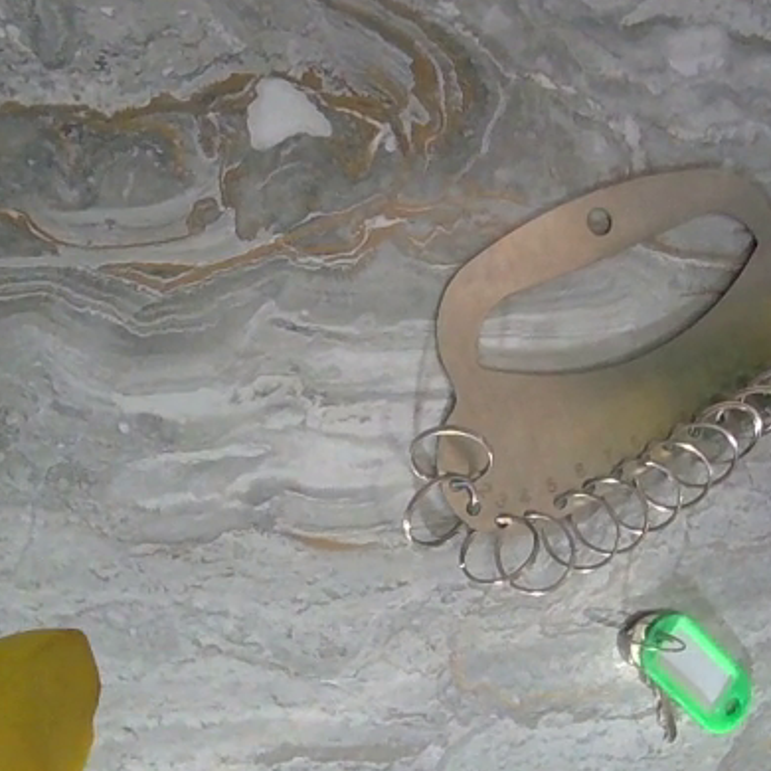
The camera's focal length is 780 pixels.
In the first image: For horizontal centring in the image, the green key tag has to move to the left.
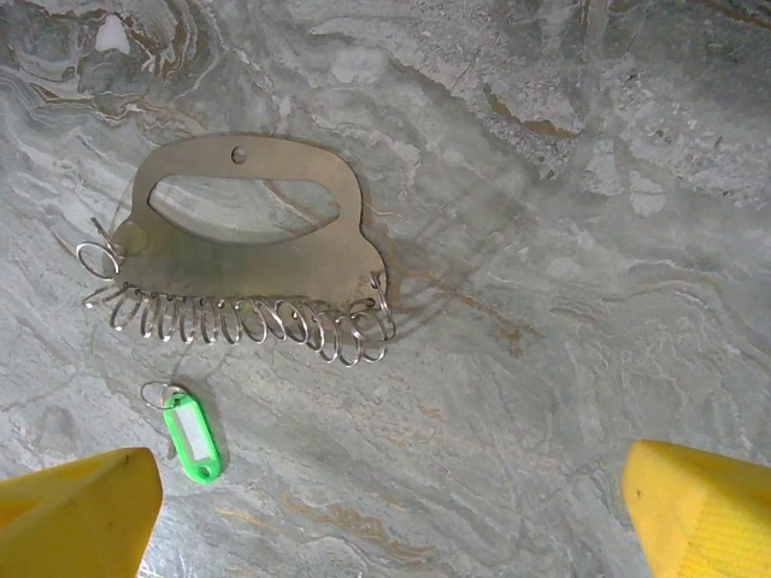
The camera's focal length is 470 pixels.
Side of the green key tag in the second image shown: left.
